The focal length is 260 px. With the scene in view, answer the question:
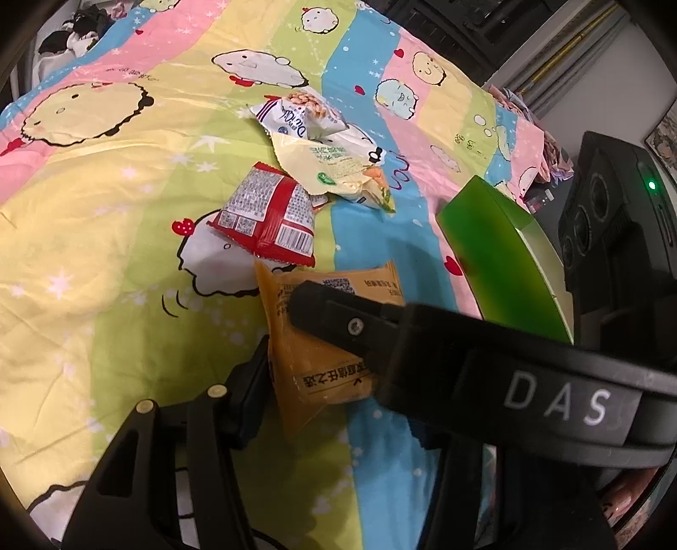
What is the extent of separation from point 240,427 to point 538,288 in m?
0.224

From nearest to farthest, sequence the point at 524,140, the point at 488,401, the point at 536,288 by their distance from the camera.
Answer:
the point at 488,401 < the point at 536,288 < the point at 524,140

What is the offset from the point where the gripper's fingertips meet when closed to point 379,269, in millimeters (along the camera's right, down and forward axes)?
(22, -39, 7)

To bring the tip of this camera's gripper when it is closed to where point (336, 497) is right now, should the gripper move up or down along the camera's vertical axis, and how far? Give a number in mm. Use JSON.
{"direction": "down", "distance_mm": 66}

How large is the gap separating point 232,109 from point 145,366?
238 mm

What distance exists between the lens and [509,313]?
19.5 centimetres

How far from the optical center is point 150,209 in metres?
0.118

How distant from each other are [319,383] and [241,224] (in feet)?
0.309

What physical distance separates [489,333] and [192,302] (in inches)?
4.66

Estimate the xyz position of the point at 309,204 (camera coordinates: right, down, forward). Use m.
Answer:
(-0.018, -0.045, 0.155)

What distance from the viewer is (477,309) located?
0.736ft

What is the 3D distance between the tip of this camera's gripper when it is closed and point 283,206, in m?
0.084

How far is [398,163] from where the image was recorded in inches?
12.21

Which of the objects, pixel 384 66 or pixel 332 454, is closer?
pixel 332 454

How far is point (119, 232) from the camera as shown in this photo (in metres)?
0.102

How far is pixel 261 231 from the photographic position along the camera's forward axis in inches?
5.47

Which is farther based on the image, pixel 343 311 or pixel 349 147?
pixel 349 147

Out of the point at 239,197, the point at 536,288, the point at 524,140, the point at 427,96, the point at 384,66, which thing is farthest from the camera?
the point at 524,140

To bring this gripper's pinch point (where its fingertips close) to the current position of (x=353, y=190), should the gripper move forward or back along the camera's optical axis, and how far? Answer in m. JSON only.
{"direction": "forward", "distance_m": 0.040}

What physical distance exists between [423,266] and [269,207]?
136 millimetres

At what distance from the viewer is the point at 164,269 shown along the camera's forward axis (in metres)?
0.109

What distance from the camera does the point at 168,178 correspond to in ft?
0.440

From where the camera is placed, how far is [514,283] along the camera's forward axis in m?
0.191

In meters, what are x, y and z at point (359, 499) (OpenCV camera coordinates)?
(0.010, 0.107, 0.090)

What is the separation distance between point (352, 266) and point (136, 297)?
131 mm

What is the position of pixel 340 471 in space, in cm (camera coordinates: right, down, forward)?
(0.1, 9.0, 9.6)

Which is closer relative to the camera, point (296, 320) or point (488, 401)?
point (488, 401)
